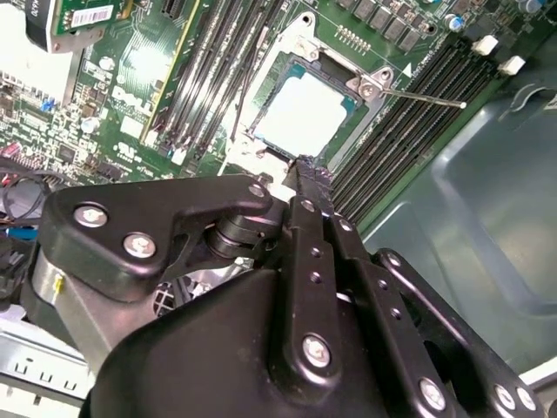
Which lies at the greater depth: point (545, 88) or point (70, 104)?
Answer:
point (70, 104)
Which lies at the greater depth: point (70, 78) or point (493, 286)?
Answer:
point (70, 78)
Which lies at the greater depth: point (115, 139) or point (371, 77)?
Answer:
point (115, 139)
Checking: how far is point (110, 97) from my camera right now in inches?
Answer:
8.8in
